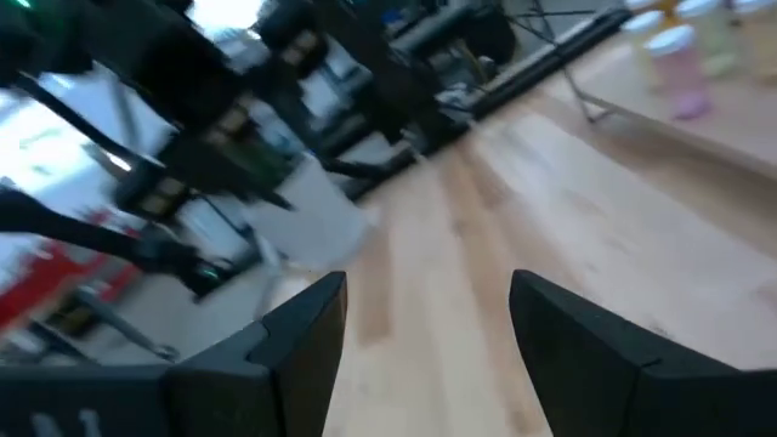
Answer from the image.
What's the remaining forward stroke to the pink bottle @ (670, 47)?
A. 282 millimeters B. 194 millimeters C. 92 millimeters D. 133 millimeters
B.
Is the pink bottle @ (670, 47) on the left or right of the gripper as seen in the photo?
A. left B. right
B.
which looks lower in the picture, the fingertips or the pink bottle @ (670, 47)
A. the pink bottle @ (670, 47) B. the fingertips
B.
